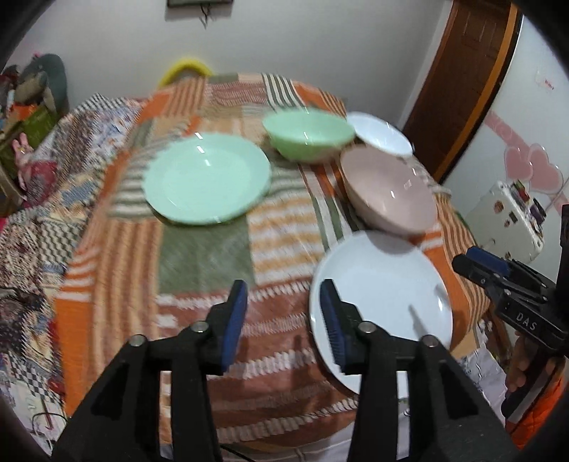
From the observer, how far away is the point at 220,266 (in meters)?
0.23

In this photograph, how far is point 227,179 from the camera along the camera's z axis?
298 mm

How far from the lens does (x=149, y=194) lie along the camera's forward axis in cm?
24.7

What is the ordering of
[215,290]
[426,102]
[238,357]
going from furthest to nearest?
1. [426,102]
2. [215,290]
3. [238,357]

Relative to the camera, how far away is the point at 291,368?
0.569ft

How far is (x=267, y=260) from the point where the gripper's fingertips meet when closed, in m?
0.11

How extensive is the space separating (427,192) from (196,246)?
0.33 meters

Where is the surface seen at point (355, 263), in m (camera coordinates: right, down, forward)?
(0.078, 0.038, 0.234)

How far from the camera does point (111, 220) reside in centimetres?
22.6

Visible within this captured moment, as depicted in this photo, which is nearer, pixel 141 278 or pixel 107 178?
pixel 141 278

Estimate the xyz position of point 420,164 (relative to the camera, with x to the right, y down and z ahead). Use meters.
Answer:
(0.316, -0.154, 0.427)

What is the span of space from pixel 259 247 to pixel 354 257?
0.11 m

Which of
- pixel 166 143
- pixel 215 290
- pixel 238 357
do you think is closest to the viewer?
pixel 238 357

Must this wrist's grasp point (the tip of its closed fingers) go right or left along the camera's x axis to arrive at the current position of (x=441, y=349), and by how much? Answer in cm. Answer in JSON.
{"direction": "right", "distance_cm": 5.8}

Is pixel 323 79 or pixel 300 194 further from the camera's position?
pixel 323 79

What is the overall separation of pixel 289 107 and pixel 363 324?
59.1 cm

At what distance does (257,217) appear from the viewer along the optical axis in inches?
10.36

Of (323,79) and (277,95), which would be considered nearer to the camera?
(277,95)

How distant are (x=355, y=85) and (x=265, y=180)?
180.9 cm

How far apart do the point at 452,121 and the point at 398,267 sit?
2018 millimetres

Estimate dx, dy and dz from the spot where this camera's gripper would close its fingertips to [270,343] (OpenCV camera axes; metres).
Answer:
(-0.015, 0.075, 0.060)

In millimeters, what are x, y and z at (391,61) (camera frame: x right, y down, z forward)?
(946, -1504, 1347)

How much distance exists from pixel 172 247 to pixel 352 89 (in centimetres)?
194.5

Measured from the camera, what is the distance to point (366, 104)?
171.6 cm

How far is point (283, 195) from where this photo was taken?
27.9cm

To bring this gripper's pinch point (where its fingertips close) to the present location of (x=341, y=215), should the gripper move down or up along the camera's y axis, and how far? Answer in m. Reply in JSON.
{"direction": "up", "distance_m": 0.053}

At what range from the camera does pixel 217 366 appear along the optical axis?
0.06 m
